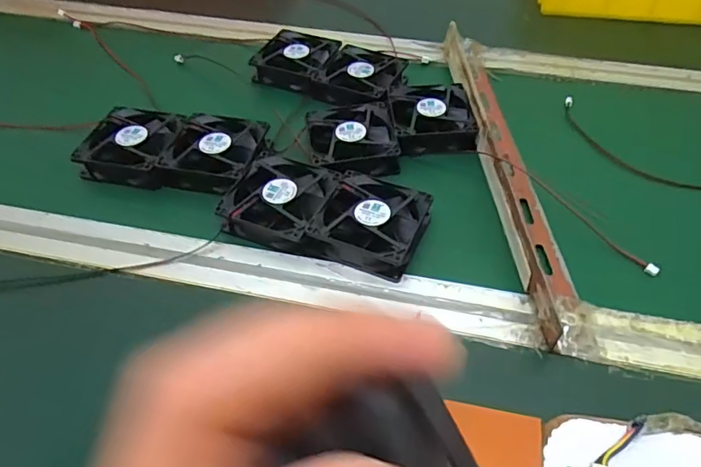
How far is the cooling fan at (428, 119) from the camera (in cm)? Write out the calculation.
Opposite edges: (392, 119), (475, 119)
Physical size ≈ 8.2 cm
Size in the image = 475 − 392 = 83 px
Focal length ≈ 520 px
Depth = focal length × physical size ÷ size in the image = 520 × 8.2 ÷ 83 = 51.4 cm
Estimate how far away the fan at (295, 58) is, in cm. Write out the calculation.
Opposite edges: (252, 81), (341, 43)
Physical size ≈ 10.7 cm
Size in the image = √((341 − 252)² + (81 − 43)²) = 97 px
Depth = focal length × physical size ÷ size in the image = 520 × 10.7 ÷ 97 = 57.4 cm
